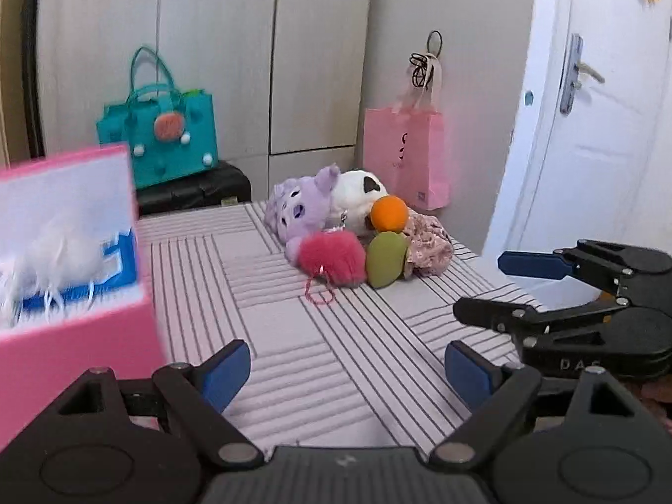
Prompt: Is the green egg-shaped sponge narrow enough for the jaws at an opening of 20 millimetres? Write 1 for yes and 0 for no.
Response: 0

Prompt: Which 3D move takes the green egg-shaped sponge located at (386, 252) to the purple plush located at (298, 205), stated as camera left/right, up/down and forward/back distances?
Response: Left: 87 millimetres, up: 49 millimetres, forward: 32 millimetres.

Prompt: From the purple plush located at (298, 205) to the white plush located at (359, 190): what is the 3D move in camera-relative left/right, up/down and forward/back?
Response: Right: 63 millimetres, up: 19 millimetres, forward: 15 millimetres.

